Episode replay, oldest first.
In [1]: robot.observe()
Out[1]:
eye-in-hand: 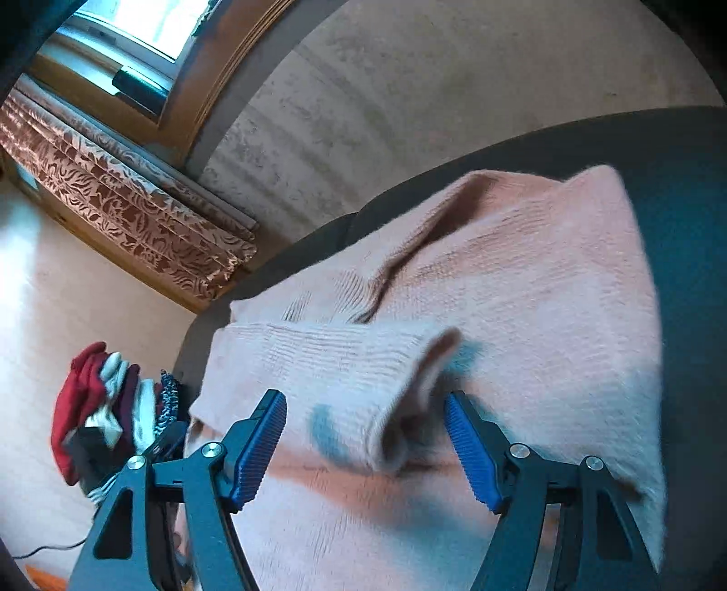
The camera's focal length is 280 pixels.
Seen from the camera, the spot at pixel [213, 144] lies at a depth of 19 in.
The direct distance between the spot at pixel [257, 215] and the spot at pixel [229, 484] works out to 28 in.
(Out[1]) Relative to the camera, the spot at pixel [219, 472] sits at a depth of 3 in.
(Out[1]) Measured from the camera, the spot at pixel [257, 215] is 26 in away.
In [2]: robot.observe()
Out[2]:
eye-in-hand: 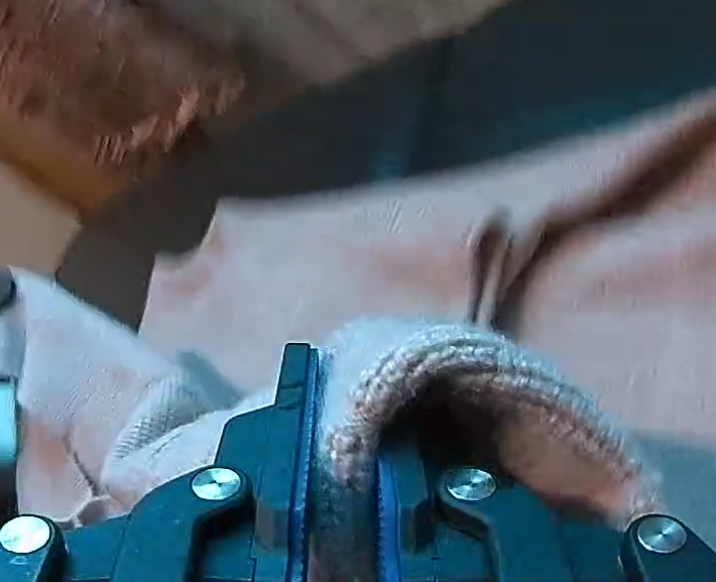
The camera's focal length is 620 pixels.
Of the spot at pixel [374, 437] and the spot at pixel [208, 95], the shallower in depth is the spot at pixel [374, 437].
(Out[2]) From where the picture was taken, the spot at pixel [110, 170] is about 35 in away.
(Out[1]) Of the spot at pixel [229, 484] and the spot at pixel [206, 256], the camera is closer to the spot at pixel [229, 484].
